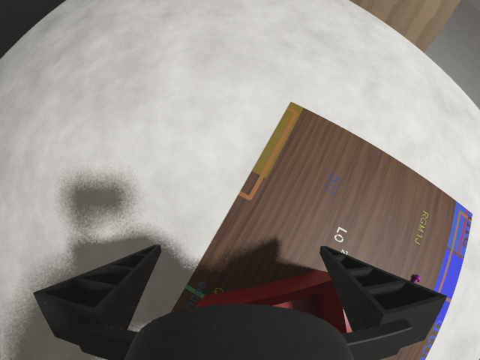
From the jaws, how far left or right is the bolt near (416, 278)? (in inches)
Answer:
right by 6.5 in
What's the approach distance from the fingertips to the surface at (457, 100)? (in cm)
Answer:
approximately 12.6 cm
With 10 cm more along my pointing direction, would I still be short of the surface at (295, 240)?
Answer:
no
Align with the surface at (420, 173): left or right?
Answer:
right
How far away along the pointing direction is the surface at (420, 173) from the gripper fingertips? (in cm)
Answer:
approximately 7.2 cm
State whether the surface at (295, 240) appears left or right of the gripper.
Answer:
right
